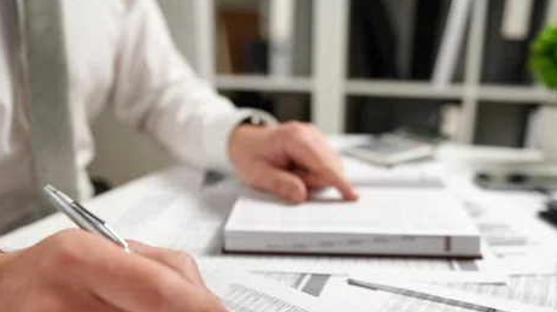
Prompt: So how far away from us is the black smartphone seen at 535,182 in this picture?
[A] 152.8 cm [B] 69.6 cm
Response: [B] 69.6 cm

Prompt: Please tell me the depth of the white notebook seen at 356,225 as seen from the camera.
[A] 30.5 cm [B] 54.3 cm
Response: [B] 54.3 cm

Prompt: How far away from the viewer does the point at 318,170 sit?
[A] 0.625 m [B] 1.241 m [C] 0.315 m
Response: [A] 0.625 m

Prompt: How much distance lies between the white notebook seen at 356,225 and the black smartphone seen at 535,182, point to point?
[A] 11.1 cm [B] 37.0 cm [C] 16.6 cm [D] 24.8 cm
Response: [D] 24.8 cm

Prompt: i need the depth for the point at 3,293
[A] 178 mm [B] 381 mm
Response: [B] 381 mm

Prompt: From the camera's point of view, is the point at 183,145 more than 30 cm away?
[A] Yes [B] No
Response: [A] Yes

